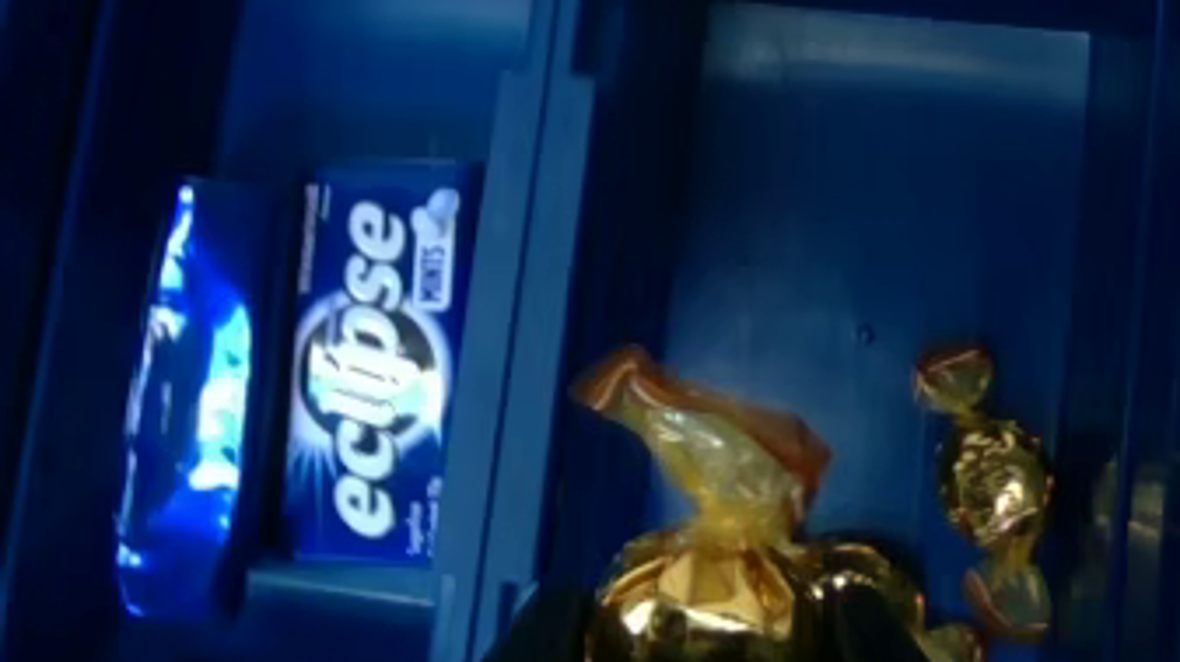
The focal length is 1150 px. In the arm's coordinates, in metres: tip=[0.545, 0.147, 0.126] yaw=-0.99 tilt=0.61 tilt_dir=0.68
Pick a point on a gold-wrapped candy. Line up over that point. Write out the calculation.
Gold-wrapped candy: pixel (709, 586)
Spot straight below the gripper: (732, 587)
Gap right in the picture ≈ -0.001 m
Gap up in the picture ≈ 0.003 m
Picture right, in the arm's axes = (cos(yaw), sin(yaw)) = (cos(-0.99), sin(-0.99)) = (0.549, -0.836)
Picture up, in the arm's axes = (-sin(yaw), cos(yaw)) = (0.836, 0.549)
Move = gap right × picture right + gap up × picture up = -0.001 × (0.549, -0.836) + 0.003 × (0.836, 0.549) = (0.002, 0.002) m
New position = tip + move = (0.545, 0.147) + (0.002, 0.002) = (0.547, 0.149) m
Distance to move = √(0.002² + 0.002²) = 0.003 m
Lined up already (within 0.02 m)? 0.003 < 0.02, so yes
